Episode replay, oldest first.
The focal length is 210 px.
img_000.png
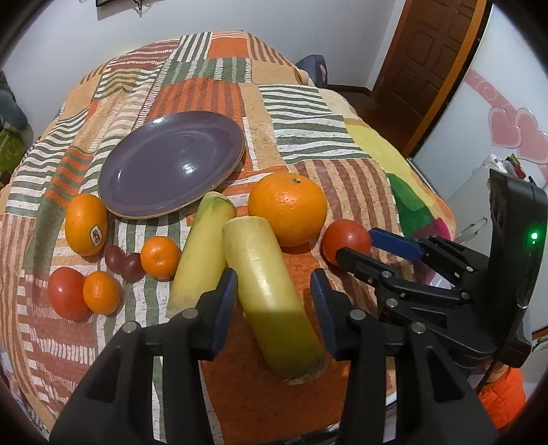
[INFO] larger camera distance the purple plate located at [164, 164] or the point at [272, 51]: The point at [272, 51].
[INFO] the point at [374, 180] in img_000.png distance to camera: 23.8 cm.
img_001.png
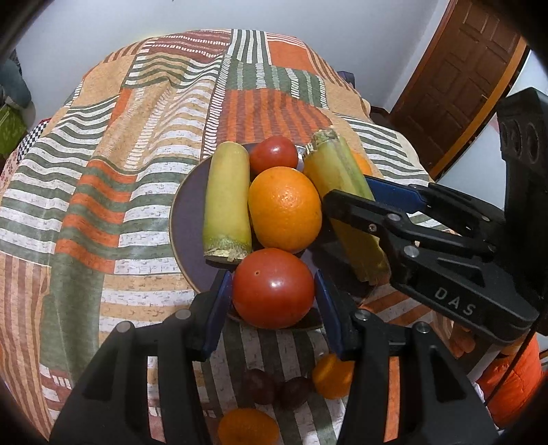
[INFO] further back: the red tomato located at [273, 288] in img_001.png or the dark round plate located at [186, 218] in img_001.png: The dark round plate.
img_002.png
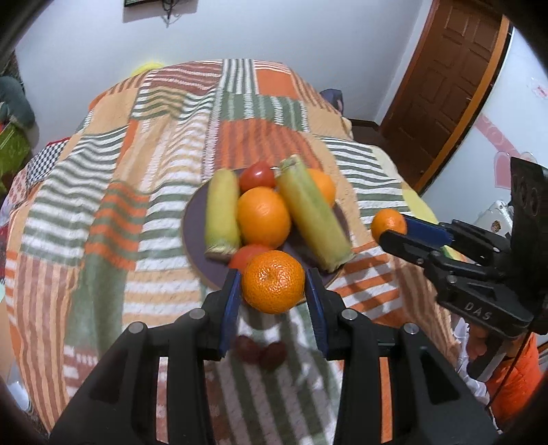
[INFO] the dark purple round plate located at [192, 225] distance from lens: 21.5 cm.
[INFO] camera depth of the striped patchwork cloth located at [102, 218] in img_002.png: 18.0 cm.
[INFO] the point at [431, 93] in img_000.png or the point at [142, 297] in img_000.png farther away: The point at [431, 93] in img_000.png.
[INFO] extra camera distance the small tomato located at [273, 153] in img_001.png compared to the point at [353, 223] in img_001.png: 7.0 cm.
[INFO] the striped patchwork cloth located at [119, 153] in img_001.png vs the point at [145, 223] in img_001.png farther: The striped patchwork cloth located at [119, 153] in img_001.png.
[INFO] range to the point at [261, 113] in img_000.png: 28.7 cm.
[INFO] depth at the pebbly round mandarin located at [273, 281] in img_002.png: 10.6 cm.
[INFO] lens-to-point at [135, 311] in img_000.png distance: 13.2 cm.
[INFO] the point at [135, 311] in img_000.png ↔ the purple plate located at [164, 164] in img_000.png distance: 16.9 cm.
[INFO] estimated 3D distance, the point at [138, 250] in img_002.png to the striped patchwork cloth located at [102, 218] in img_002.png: 5.8 cm.
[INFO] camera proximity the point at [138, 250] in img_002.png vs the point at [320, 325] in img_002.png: The point at [320, 325] in img_002.png.
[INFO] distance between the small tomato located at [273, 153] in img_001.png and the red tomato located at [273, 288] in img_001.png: 12.4 cm.
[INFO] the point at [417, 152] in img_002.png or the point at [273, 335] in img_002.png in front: The point at [273, 335] in img_002.png.
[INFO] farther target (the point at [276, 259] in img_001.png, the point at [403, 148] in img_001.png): The point at [403, 148] in img_001.png.
